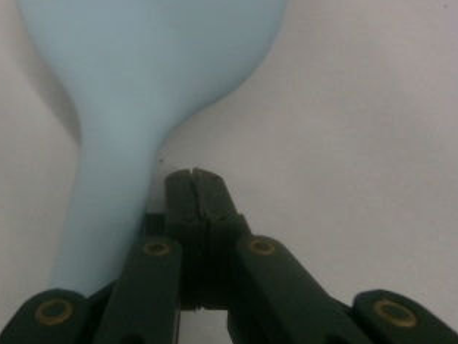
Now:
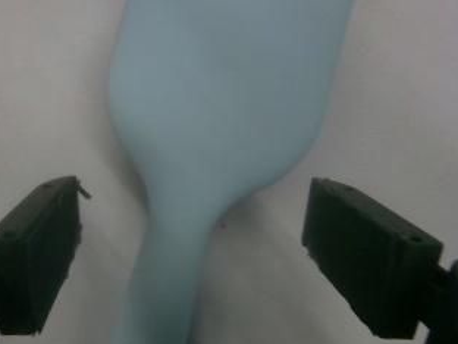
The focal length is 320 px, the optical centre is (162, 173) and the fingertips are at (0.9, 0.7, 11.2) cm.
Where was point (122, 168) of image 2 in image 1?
[44, 85]
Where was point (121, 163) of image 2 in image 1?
[43, 81]
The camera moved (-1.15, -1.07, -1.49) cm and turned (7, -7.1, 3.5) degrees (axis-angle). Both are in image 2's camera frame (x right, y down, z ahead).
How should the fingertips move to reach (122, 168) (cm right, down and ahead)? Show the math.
Same point in image 1: (44, 85)
Lens distortion: small
Without the rotation = (44, 85) rotated by (-7, 7.1, -3.5) degrees = (86, 134)
Shift in x = 86 - 122 = -36 px
Pixels from centre = 86 - 162 = -76 px
Depth = (focal length * move right - pixels from centre * move ahead) / shift = (320 * (-1.15) - (-76) * (-1.49)) / (-36) = (-368 - 113.24) / (-36) = -481.24 / (-36) = 13.4 cm
Right of the camera = (x - centre x) * depth / focal length = (122 - 162) * 13.4 / 320 = -1.7 cm
Down from the camera = (y - centre y) * depth / focal length = (168 - 173) * 13.4 / 320 = -0.2 cm
Offset = (right, down, depth) - fingertips = (-1.7, -0.2, 13.4) - (0.9, 0.7, 11.2) = (-2.6, -0.9, 2.2) cm
Between the fingers? no
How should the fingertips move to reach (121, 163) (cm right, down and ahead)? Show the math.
Same point in image 1: (43, 81)
Lens distortion: small
Without the rotation = (43, 81) rotated by (-7, 7.1, -3.5) degrees = (85, 130)
Shift in x = 85 - 121 = -36 px
Pixels from centre = 85 - 162 = -77 px
Depth = (focal length * move right - pixels from centre * move ahead) / shift = (320 * (-1.15) - (-77) * (-1.49)) / (-36) = (-368 - 114.73) / (-36) = -482.73 / (-36) = 13.4 cm
Right of the camera = (x - centre x) * depth / focal length = (121 - 162) * 13.4 / 320 = -1.7 cm
Down from the camera = (y - centre y) * depth / focal length = (163 - 173) * 13.4 / 320 = -0.4 cm
Offset = (right, down, depth) - fingertips = (-1.7, -0.4, 13.4) - (0.9, 0.7, 11.2) = (-2.6, -1.1, 2.2) cm
Between the fingers? no
